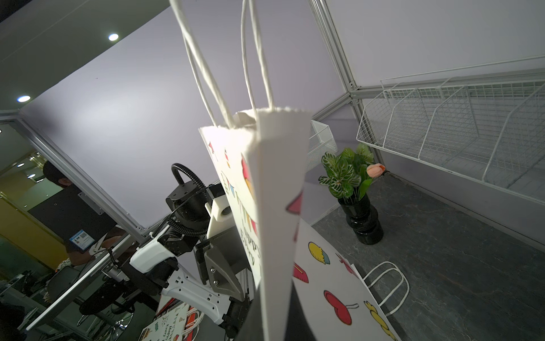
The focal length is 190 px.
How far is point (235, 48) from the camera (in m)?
0.670
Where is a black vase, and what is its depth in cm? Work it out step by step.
Pixel: (362, 214)
Endpoints: (348, 224), (377, 212)
Span in the image = √((377 − 348)² + (224 − 212)²) = 31 px
Real span ≈ 10.0 cm
Depth = focal length × real span ÷ span in the image = 190 × 10.0 ÷ 31 = 61.3 cm
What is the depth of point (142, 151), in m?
0.708
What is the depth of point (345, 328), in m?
0.138
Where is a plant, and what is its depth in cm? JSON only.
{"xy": [349, 180], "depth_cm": 55.4}
